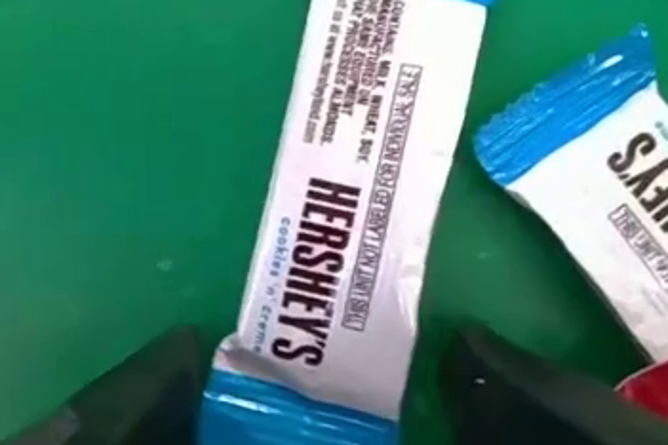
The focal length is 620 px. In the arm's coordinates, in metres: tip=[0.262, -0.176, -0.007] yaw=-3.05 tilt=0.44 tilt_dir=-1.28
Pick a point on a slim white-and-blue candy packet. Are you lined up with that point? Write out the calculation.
Slim white-and-blue candy packet: at (307, 385)
Going straight down, the gripper lands at: (333, 349)
Gap right in the picture ≈ -0.005 m
Gap up in the picture ≈ -0.007 m
Picture right, in the arm's axes = (cos(yaw), sin(yaw)) = (cos(-3.05), sin(-3.05)) = (-0.996, -0.091)
Picture up, in the arm's axes = (-sin(yaw), cos(yaw)) = (0.091, -0.996)
Move = gap right · picture right + gap up · picture up = -0.005 · (-0.996, -0.091) + (-0.007) · (0.091, -0.996) = (0.004, 0.007) m
New position = tip + move = (0.262, -0.176) + (0.004, 0.007) = (0.266, -0.169) m
Distance to move = √(0.004² + 0.007²) = 0.008 m
Lined up (within 0.02 m)? 0.008 < 0.02, so yes
